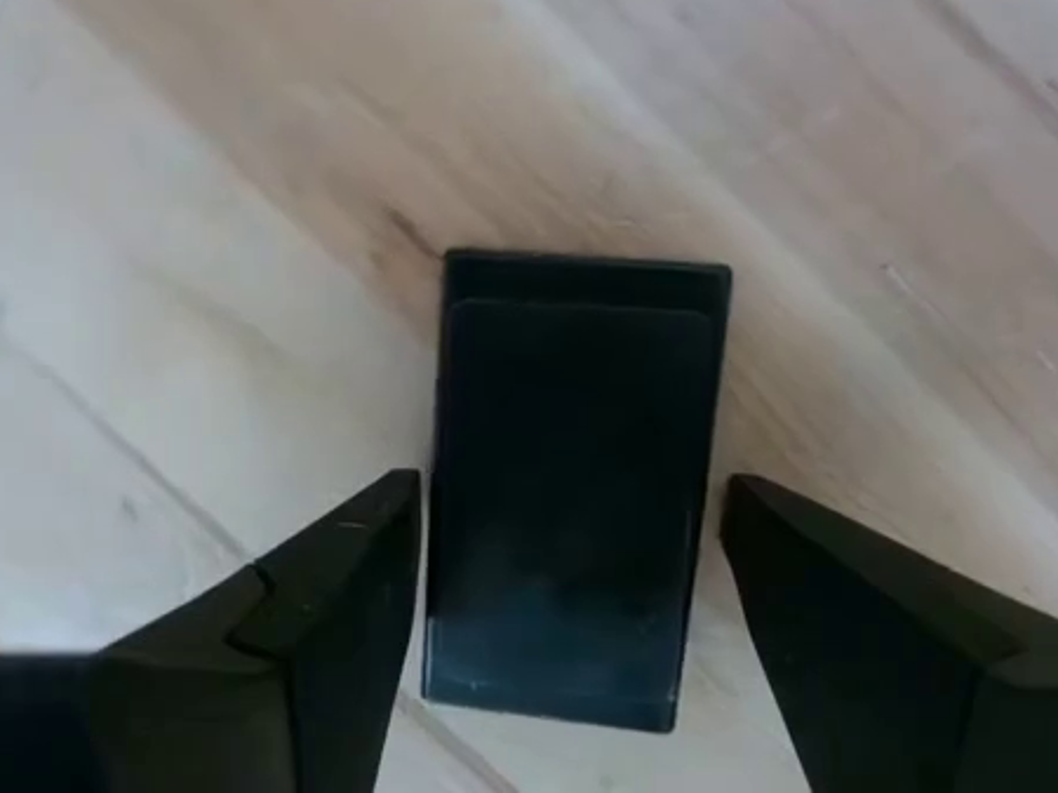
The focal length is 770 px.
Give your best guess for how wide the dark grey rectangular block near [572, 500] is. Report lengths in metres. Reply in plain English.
For the dark grey rectangular block near [572, 500], the width is 0.037 metres.
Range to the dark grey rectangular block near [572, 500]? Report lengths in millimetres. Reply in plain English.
From where the picture was taken, the dark grey rectangular block near [572, 500] is about 103 millimetres away.
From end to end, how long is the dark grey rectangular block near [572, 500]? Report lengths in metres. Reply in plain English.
Taking its longest dimension, the dark grey rectangular block near [572, 500] measures about 0.065 metres.
